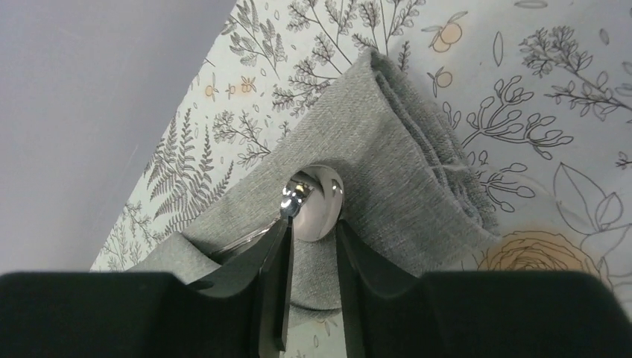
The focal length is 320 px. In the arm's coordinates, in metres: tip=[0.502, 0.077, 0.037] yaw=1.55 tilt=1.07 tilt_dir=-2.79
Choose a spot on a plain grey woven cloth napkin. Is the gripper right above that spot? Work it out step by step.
Plain grey woven cloth napkin: pixel (374, 132)
Where the gripper would land: (312, 222)
Gap right in the picture ≈ 0.035 m
Gap up in the picture ≈ 0.036 m
Picture right, in the arm's axes = (cos(yaw), sin(yaw)) = (cos(1.55), sin(1.55)) = (0.021, 1.000)
Picture up, in the arm's axes = (-sin(yaw), cos(yaw)) = (-1.000, 0.021)
Move = gap right * picture right + gap up * picture up = 0.035 * (0.021, 1.000) + 0.036 * (-1.000, 0.021) = (-0.035, 0.036) m
New position = tip + move = (0.502, 0.077) + (-0.035, 0.036) = (0.467, 0.113) m
Distance to move = sqrt((-0.035)^2 + 0.036^2) = 0.050 m
Lined up (within 0.02 m)? 0.050 >= 0.02, so no
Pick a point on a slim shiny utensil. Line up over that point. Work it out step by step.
Slim shiny utensil: pixel (312, 193)
Where the gripper would land: (312, 222)
Gap right in the picture ≈ 0.005 m
Gap up in the picture ≈ 0.013 m
Picture right, in the arm's axes = (cos(yaw), sin(yaw)) = (cos(1.55), sin(1.55)) = (0.021, 1.000)
Picture up, in the arm's axes = (-sin(yaw), cos(yaw)) = (-1.000, 0.021)
Move = gap right * picture right + gap up * picture up = 0.005 * (0.021, 1.000) + 0.013 * (-1.000, 0.021) = (-0.013, 0.005) m
New position = tip + move = (0.502, 0.077) + (-0.013, 0.005) = (0.489, 0.082) m
Distance to move = sqrt((-0.013)^2 + 0.005^2) = 0.014 m
Already lined up (within 0.02 m)? 0.014 < 0.02, so yes
